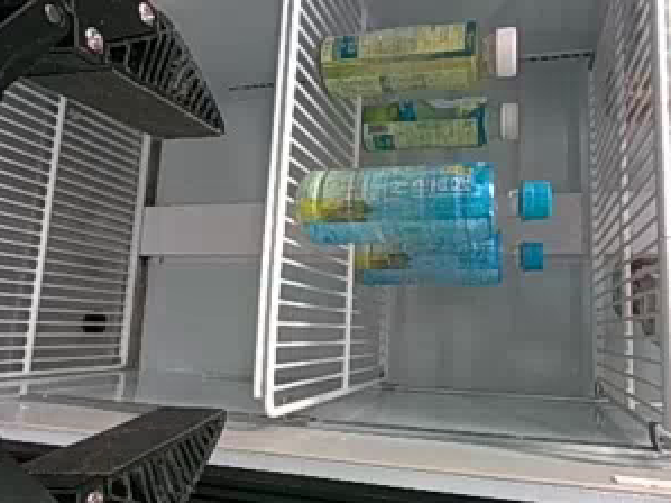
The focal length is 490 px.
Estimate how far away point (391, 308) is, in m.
0.715
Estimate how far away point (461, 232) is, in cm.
38.9
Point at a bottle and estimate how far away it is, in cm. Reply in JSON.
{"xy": [434, 57], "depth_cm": 42.0}
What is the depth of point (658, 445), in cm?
32.5
